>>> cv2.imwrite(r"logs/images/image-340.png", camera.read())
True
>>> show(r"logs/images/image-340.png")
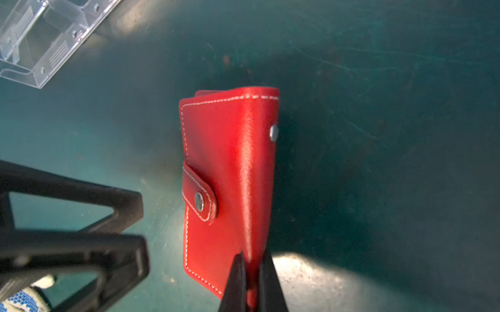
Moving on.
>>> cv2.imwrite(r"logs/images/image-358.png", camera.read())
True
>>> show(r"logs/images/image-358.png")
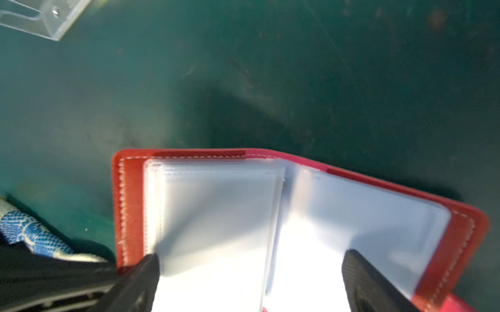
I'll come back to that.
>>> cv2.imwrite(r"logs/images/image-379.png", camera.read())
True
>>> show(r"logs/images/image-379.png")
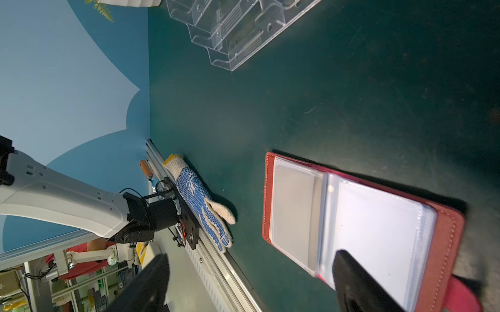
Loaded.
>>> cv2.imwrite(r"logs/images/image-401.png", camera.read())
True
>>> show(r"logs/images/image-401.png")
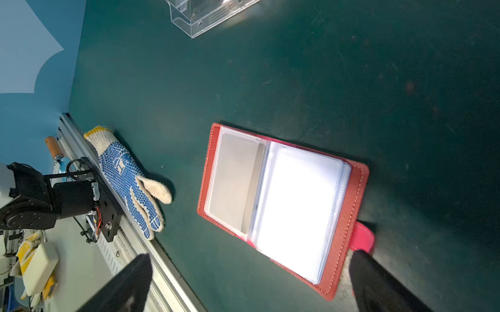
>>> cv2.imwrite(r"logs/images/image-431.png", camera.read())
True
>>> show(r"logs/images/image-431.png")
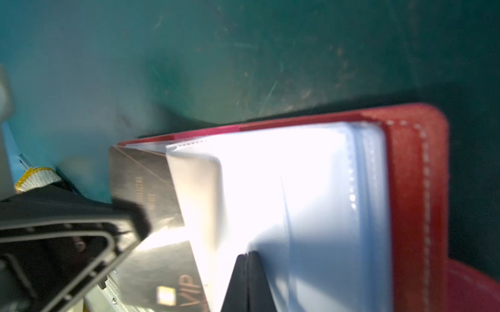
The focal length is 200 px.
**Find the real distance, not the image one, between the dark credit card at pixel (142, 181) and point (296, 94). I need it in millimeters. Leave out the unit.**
87

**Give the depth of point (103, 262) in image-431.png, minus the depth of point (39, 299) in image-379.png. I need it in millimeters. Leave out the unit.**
-640

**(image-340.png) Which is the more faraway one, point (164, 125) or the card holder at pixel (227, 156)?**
point (164, 125)

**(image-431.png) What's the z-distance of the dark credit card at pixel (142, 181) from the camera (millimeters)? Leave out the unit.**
105

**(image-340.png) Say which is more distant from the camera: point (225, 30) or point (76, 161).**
point (76, 161)

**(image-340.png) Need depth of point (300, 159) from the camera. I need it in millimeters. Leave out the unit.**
125

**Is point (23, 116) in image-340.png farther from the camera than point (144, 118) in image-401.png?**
No

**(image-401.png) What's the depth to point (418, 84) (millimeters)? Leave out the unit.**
139

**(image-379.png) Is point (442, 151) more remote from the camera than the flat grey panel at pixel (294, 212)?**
No

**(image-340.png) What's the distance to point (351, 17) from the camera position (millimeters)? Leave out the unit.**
114

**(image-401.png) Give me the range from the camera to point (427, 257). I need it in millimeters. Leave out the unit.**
137

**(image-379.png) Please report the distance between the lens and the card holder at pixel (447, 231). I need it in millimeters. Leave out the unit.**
126

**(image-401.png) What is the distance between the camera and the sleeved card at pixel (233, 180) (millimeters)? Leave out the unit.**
212

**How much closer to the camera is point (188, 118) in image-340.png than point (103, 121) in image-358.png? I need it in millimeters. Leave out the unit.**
34

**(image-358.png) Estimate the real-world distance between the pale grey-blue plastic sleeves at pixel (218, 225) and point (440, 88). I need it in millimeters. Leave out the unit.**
102

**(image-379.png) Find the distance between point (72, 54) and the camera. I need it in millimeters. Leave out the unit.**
481

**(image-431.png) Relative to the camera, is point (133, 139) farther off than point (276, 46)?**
Yes

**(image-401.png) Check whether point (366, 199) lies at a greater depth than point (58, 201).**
No

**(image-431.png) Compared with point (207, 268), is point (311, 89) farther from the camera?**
No

